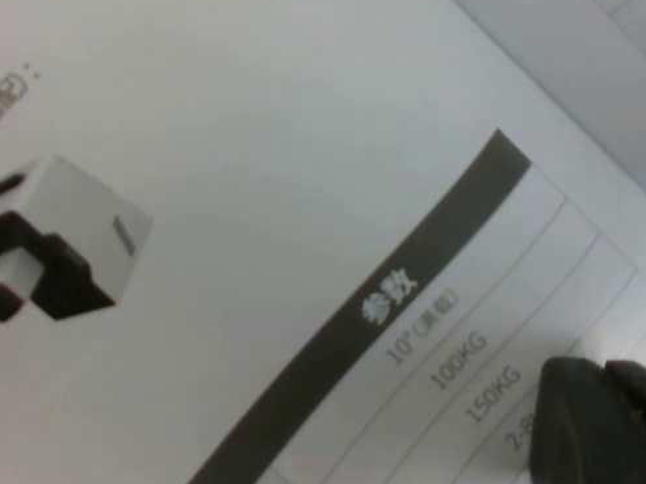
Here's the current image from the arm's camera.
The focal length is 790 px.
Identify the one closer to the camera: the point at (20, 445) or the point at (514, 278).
the point at (20, 445)

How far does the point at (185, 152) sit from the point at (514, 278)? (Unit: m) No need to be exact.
0.05 metres

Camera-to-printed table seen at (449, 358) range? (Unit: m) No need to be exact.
0.12 metres

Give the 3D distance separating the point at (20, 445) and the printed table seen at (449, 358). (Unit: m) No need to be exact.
0.06 metres

